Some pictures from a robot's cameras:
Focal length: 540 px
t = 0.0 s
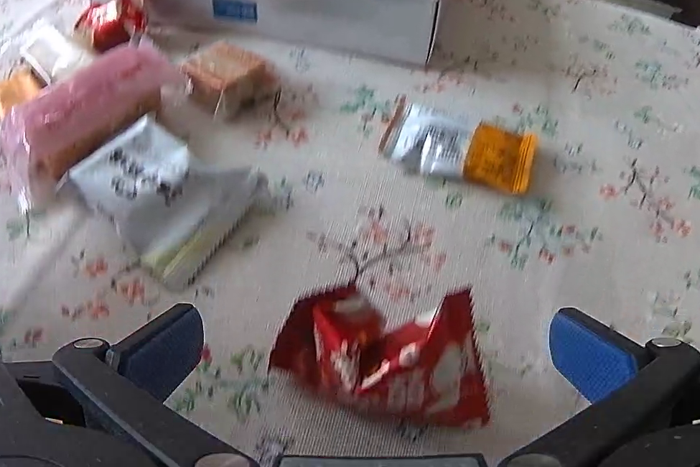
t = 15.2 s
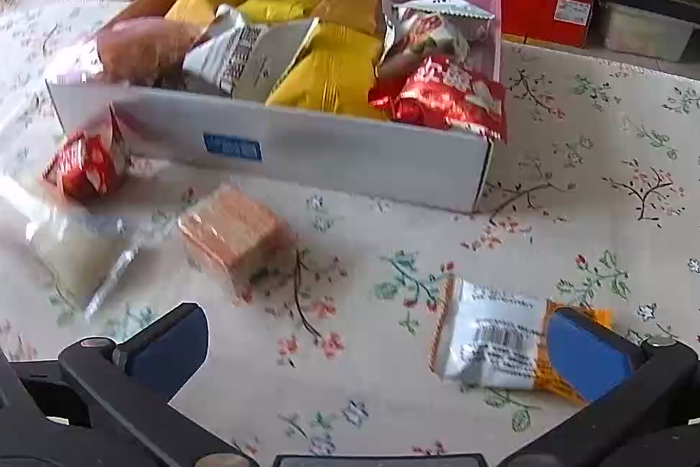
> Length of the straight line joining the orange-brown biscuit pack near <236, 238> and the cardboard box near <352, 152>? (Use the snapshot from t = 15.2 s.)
6.9 centimetres
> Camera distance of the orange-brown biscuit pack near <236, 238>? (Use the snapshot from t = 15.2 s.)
21.5 centimetres
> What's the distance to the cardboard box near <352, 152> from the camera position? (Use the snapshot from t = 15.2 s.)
24.9 centimetres
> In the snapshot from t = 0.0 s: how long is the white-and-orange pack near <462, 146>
7.6 centimetres
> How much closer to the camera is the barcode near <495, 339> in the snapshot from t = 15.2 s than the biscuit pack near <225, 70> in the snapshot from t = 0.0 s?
5.7 centimetres
